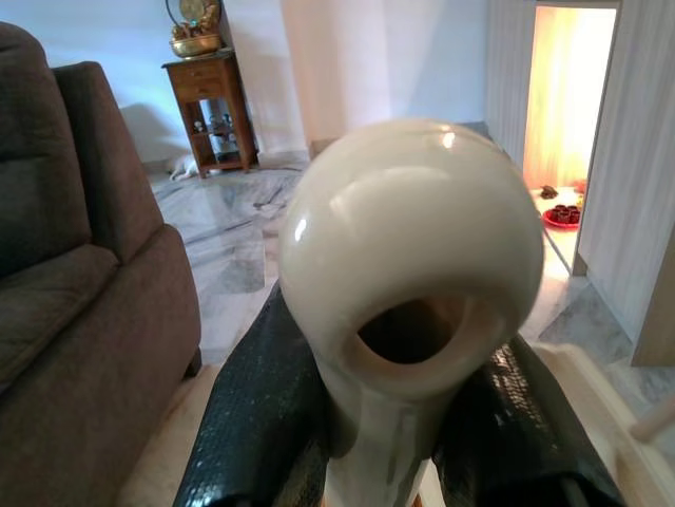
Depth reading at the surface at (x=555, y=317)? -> 119.1 cm
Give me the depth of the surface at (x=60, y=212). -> 77.9 cm
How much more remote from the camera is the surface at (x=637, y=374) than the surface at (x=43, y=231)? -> 22.0 cm
